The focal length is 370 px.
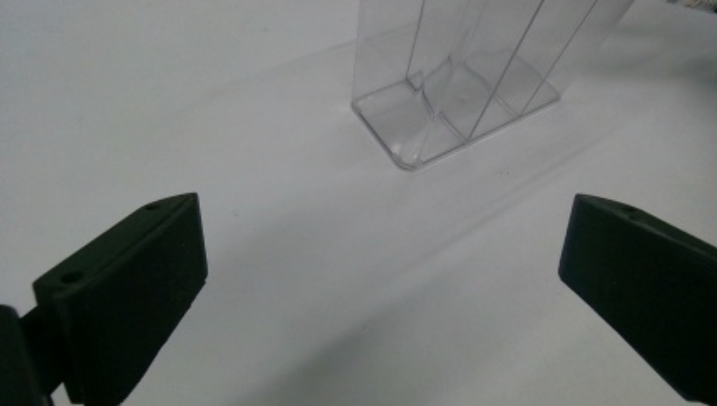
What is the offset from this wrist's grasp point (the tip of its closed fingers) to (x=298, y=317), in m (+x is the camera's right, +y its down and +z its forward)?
(-0.035, 0.045, 0.040)

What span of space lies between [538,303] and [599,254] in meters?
0.091

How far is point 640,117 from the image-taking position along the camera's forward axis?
0.232 meters

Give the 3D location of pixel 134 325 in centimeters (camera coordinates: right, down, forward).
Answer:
(-4.1, 2.2, 6.6)

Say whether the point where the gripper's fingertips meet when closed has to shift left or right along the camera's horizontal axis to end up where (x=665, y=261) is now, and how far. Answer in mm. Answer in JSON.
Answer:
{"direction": "right", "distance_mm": 48}

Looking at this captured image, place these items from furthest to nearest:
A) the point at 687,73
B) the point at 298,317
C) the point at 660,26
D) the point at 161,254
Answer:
1. the point at 660,26
2. the point at 687,73
3. the point at 298,317
4. the point at 161,254

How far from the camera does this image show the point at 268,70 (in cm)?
22.4

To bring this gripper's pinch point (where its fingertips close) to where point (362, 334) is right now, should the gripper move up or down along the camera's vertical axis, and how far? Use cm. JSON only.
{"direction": "down", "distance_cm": 5.2}

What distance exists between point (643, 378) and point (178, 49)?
0.968ft

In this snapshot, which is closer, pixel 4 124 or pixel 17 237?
pixel 17 237

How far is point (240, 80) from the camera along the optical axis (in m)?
0.217

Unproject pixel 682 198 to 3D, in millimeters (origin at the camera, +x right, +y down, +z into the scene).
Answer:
(179, -3, 201)

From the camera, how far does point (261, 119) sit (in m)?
0.204

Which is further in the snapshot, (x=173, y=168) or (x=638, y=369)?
(x=173, y=168)

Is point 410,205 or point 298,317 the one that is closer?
point 298,317

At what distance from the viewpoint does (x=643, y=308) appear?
0.239ft

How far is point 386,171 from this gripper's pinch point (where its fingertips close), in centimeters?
8.4

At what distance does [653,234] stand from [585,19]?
13.9cm

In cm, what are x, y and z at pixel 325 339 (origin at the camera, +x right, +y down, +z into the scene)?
(-1.3, 5.5, 14.9)

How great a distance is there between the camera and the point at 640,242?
7.4 cm

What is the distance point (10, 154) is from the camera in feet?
0.588

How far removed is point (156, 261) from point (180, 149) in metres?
0.134

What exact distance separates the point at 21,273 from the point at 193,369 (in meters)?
0.086

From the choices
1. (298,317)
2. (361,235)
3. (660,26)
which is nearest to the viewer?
(298,317)

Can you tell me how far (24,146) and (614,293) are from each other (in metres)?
0.250

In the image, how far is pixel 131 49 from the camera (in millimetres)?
223

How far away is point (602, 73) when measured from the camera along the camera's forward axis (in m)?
0.252
